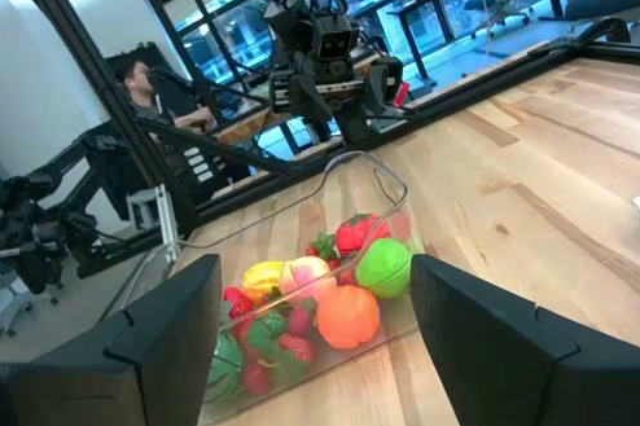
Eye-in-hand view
Going 20 inches along the direction the fingers point: short of the yellow pepper still?
(A) No
(B) Yes
A
How far does the camera sit from the lime-green fruit seen at <382, 273>?
(A) 3.7 inches
(B) 12.0 inches
(C) 6.7 inches
(D) 2.1 inches
B
How far forward of the tool tip is the produce-filled tupperware, along the tool axis?
(A) 0.6 inches
(B) 1.3 inches
(C) 6.4 inches
(D) 2.9 inches
C
What side-to-side motion aligns the claw with the produce-filled tupperware?
left by 0.6 inches
What lateral and vertical jog brings the TCP onto the line toward the lime-green fruit seen at <382, 273>?
(A) left by 2.3 inches, up by 4.0 inches
(B) right by 2.3 inches, down by 4.0 inches
(C) right by 2.3 inches, up by 4.0 inches
(D) left by 2.3 inches, down by 4.0 inches
B
wrist cam: the yellow pepper above or below the jaws' center line, how far
(A) down by 5.5 inches
(B) up by 5.5 inches
A
